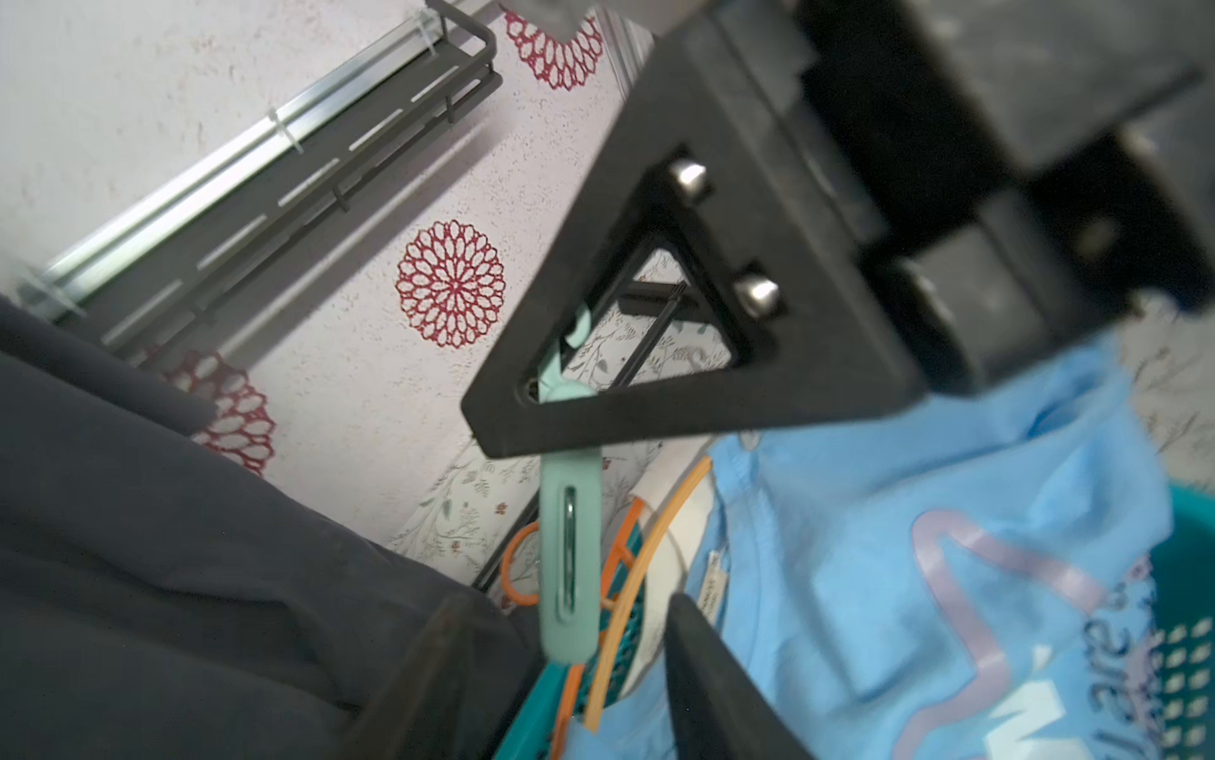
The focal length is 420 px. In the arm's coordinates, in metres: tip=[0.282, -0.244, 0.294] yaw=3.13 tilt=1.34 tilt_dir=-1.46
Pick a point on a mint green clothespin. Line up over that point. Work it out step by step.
Mint green clothespin: pixel (569, 547)
Spot straight below the gripper: (578, 617)
Offset right in the picture ≈ 0.009 m (measured parallel to the ground, though from here the point appears left of the landing spot)
Offset up in the picture ≈ 0.004 m
Picture right, in the arm's axes = (cos(yaw), sin(yaw)) = (cos(3.13), sin(3.13)) = (-1.000, 0.012)
Picture up, in the arm's axes = (-sin(yaw), cos(yaw)) = (-0.012, -1.000)
Move = offset right · picture right + offset up · picture up = 0.009 · (-1.000, 0.012) + 0.004 · (-0.012, -1.000) = (-0.009, -0.004) m
New position = tip + move = (0.282, -0.244) + (-0.009, -0.004) = (0.273, -0.248) m
Length of the move = √((-0.009)² + (-0.004)²) = 0.010 m
Lined up before the move (within 0.02 m)? 0.010 < 0.02, so yes
